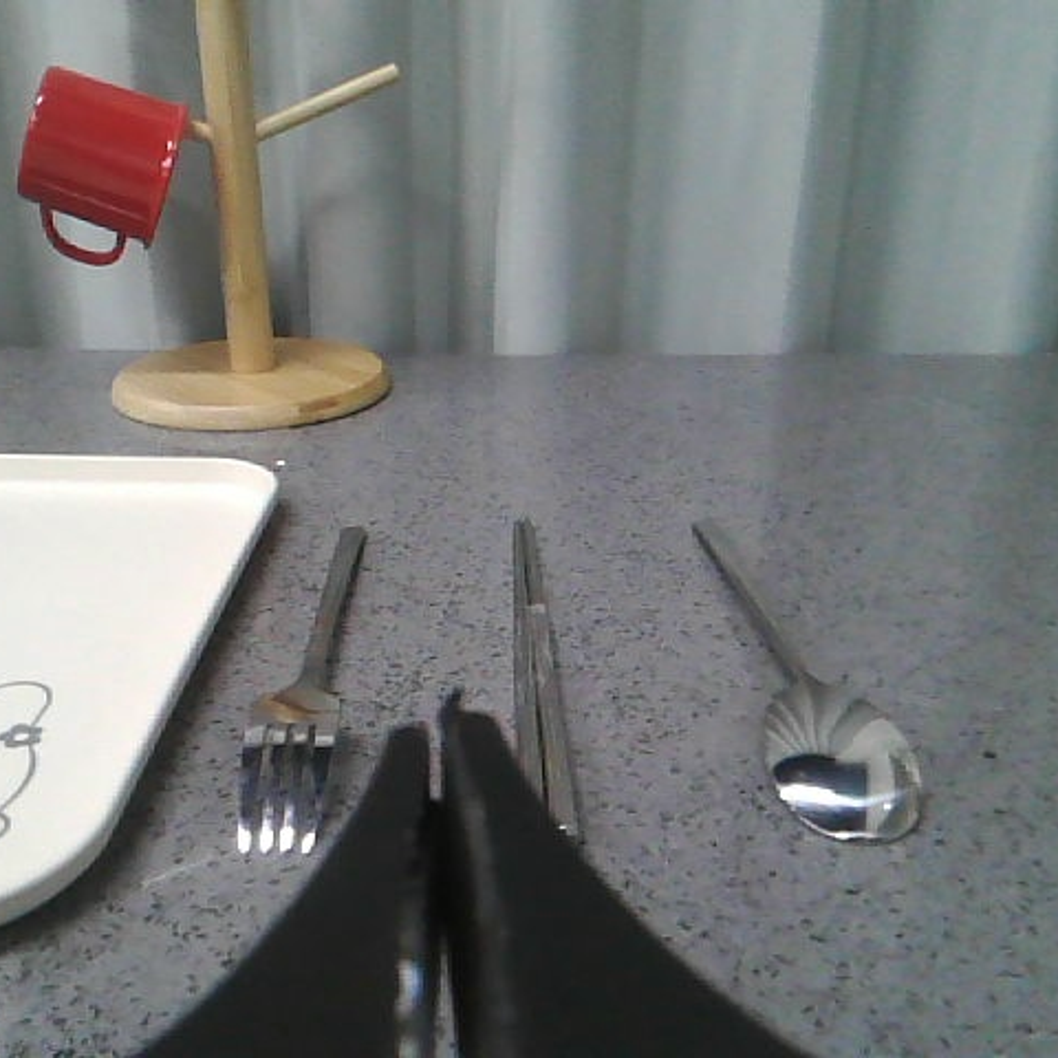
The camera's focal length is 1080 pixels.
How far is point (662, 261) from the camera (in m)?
0.646
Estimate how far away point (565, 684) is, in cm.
32.0
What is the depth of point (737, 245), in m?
0.635
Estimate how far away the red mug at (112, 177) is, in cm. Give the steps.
True size: about 6.7 cm
Endpoints: (23, 150), (167, 194)
Apparent size = sqrt((167 - 23)^2 + (194 - 150)^2) = 151 px
Distance from the camera = focal length * true size / apparent size = 1080 * 6.7 / 151 = 47.9 cm
